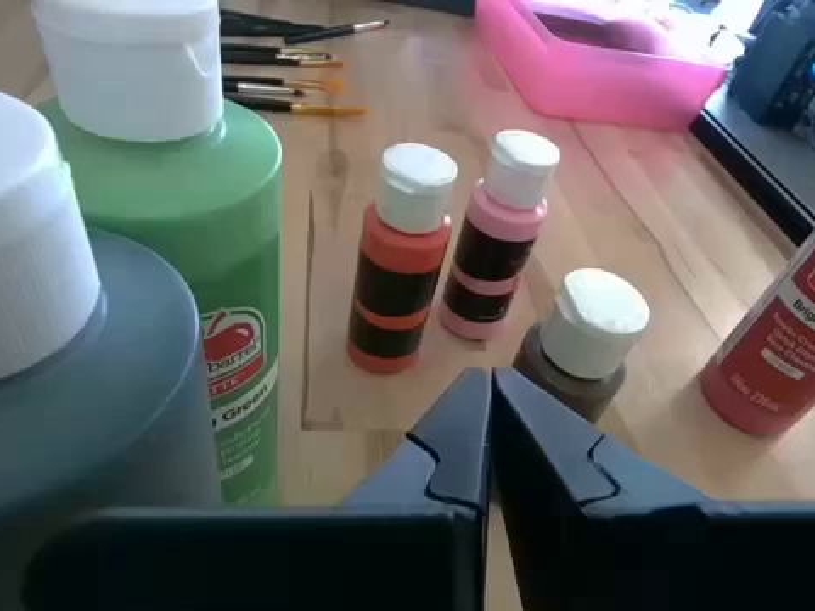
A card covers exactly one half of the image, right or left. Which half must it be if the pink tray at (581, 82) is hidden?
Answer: Right
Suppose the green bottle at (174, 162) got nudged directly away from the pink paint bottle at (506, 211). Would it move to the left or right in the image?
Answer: Left
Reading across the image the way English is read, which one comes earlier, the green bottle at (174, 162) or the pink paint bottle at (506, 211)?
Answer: The green bottle
